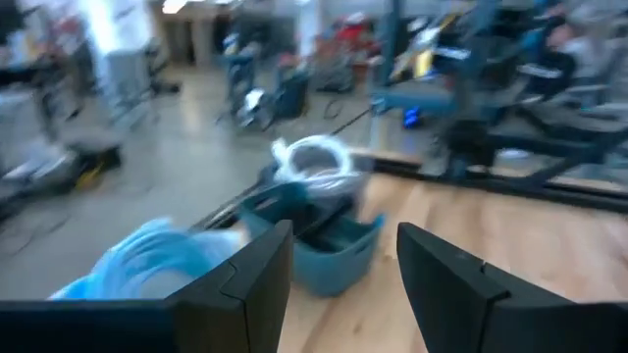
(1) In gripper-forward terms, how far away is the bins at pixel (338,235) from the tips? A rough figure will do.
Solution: 31 cm
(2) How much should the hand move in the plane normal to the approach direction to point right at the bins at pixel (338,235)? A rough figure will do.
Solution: 2 cm to the right, 18 cm down
